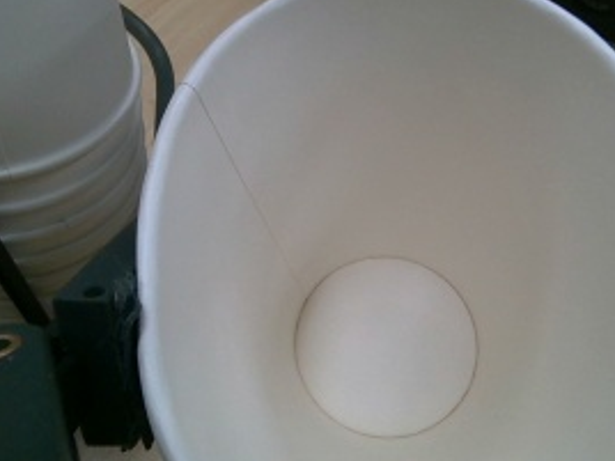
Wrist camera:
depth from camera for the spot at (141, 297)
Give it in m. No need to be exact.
0.07 m
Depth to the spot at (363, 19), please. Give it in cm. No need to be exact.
9 cm
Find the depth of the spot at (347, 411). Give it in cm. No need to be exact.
14 cm
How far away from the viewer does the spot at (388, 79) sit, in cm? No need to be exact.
10 cm
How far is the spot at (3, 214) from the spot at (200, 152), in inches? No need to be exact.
4 in
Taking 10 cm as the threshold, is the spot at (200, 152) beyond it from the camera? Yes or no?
No
